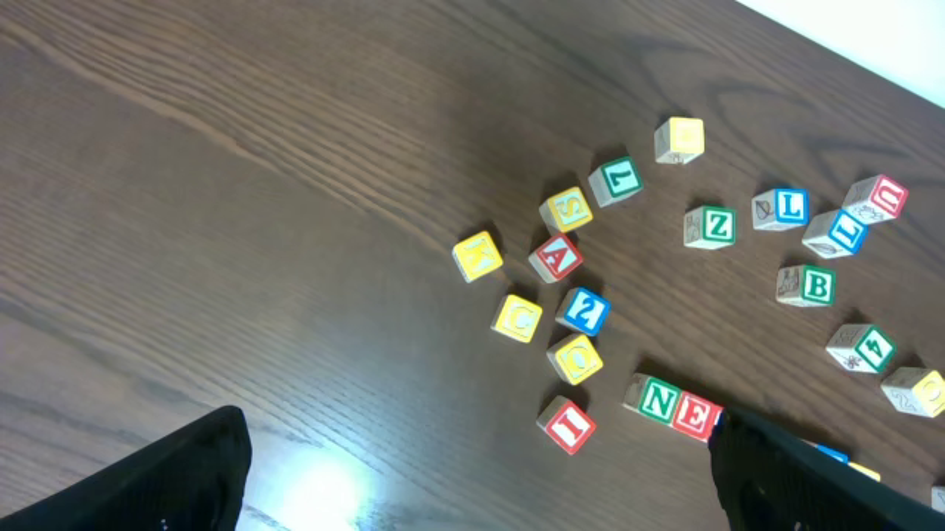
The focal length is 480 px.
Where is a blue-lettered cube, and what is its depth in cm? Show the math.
Pixel: (783, 205)
Endpoints: (780, 189), (780, 230)
Size in pixels = 230 - 189 = 41 px
True size ≈ 3.5 cm
Depth = focal length · true size / size in pixels = 480 · 3.5 / 41 = 41.0 cm
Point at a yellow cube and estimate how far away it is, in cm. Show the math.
Pixel: (517, 319)
Endpoints: (499, 310), (536, 326)
Size in pixels = √((536 - 499)² + (326 - 310)²) = 40 px
True size ≈ 3.1 cm
Depth = focal length · true size / size in pixels = 480 · 3.1 / 40 = 37.2 cm
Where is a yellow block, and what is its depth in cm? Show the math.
Pixel: (477, 257)
Endpoints: (458, 265), (495, 247)
Size in pixels = √((495 - 458)² + (265 - 247)²) = 41 px
True size ≈ 3.3 cm
Depth = focal length · true size / size in pixels = 480 · 3.3 / 41 = 38.6 cm
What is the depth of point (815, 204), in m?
0.445
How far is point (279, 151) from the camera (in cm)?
40.2
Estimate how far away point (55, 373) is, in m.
0.364
